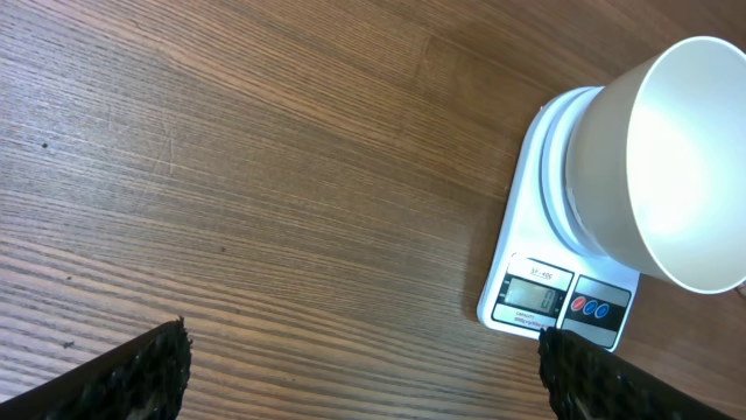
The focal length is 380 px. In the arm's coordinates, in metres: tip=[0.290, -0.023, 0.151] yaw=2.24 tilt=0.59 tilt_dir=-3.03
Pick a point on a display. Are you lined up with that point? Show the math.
Display: at (527, 295)
Spot straight below the gripper: (288, 269)
Error right in the picture ≈ 0.183 m
Error up in the picture ≈ -0.024 m
Picture right, in the arm's axes = (cos(yaw), sin(yaw)) = (cos(2.24), sin(2.24)) = (-0.620, 0.784)
Picture up, in the arm's axes = (-sin(yaw), cos(yaw)) = (-0.784, -0.620)
Move = error right · picture right + error up · picture up = 0.183 · (-0.620, 0.784) + (-0.024) · (-0.784, -0.620) = (-0.095, 0.158) m
New position = tip + move = (0.290, -0.023) + (-0.095, 0.158) = (0.195, 0.135) m
Distance to move = √((-0.095)² + 0.158²) = 0.184 m
Lined up (within 0.02 m)? 0.184 ≥ 0.02, so no
